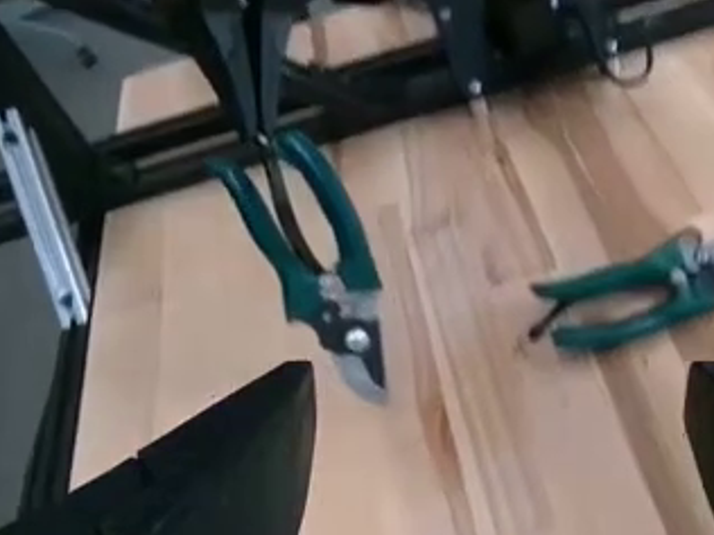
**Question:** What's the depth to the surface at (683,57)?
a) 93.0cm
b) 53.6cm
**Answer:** b

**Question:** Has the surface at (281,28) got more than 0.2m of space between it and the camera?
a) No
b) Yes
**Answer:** b

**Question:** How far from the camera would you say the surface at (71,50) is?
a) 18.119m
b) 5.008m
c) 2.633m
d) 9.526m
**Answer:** c

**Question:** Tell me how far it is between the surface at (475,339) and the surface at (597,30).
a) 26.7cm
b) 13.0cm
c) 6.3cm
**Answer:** a

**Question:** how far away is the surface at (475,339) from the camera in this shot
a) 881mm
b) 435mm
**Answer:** b

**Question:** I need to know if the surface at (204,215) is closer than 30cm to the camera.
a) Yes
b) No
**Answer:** b

